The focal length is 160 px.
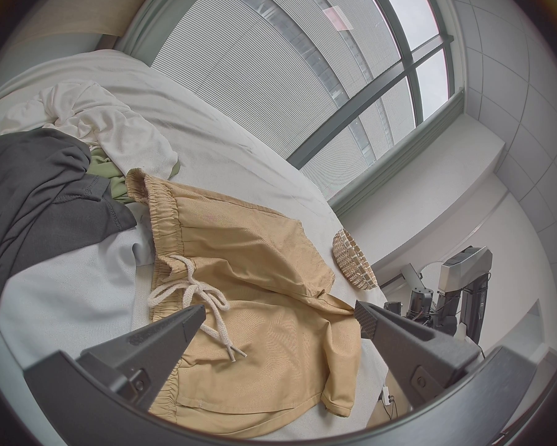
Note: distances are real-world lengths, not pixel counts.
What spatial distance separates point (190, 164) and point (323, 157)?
1.399m

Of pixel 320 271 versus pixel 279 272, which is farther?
pixel 320 271

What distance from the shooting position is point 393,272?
197.1cm

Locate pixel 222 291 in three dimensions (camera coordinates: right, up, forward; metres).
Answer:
(-0.069, -0.084, 0.181)

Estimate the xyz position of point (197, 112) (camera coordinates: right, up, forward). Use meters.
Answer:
(-0.323, 0.445, 0.518)

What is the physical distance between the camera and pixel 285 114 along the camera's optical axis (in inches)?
43.93

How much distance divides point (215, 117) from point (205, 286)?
0.773m

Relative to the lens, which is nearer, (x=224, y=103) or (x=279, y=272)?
(x=279, y=272)

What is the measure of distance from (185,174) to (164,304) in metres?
0.242

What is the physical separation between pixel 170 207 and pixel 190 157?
235mm

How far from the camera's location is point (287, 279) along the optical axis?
0.744 ft

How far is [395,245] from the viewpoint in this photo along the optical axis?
1.611 metres

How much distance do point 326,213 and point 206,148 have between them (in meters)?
0.840

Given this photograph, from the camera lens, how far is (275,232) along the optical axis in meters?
0.383

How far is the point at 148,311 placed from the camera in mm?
115

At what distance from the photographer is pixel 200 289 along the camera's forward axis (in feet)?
0.494

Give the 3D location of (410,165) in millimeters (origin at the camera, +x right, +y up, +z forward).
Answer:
(1638, 715, 1580)

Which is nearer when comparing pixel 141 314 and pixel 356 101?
pixel 141 314

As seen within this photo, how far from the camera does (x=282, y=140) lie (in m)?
1.289

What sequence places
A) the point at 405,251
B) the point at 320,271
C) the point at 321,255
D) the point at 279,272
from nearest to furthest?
the point at 279,272
the point at 320,271
the point at 321,255
the point at 405,251

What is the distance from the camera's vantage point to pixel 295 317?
0.247m

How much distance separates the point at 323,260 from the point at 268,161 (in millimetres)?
545

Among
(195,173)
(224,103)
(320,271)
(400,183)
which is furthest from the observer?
(400,183)
